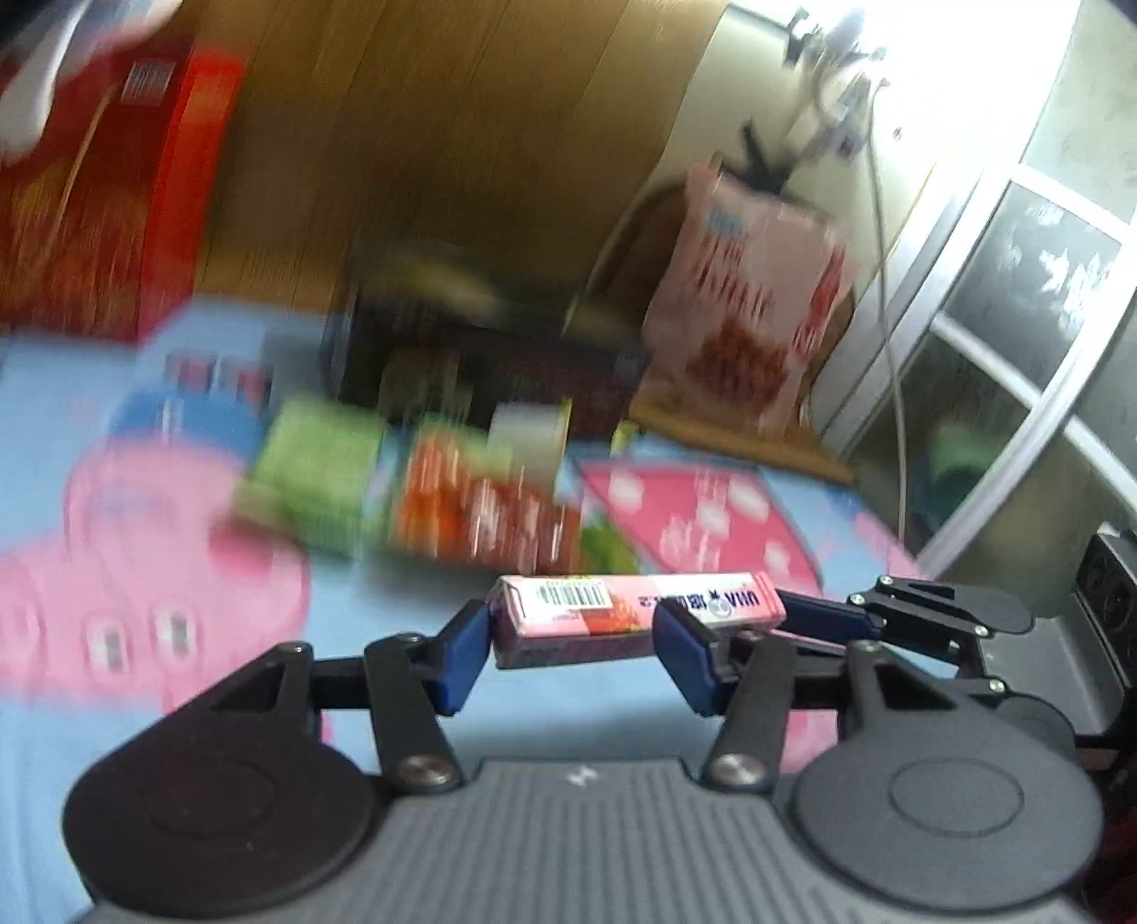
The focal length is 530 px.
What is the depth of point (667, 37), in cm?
31.9
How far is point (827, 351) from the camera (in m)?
0.658
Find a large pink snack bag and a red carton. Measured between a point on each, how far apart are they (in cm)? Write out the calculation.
Large pink snack bag: at (755, 277), depth ≈ 44.6 cm
Red carton: at (597, 617), depth ≈ 14.0 cm
Gap in the image plane ≈ 27.9 cm
Depth gap = 44.6 - 14.0 = 30.6 cm
Total distance = sqrt(gap in the image plane^2 + depth gap^2) = sqrt(27.9^2 + 30.6^2) = 41.4 cm
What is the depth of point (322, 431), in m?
0.230
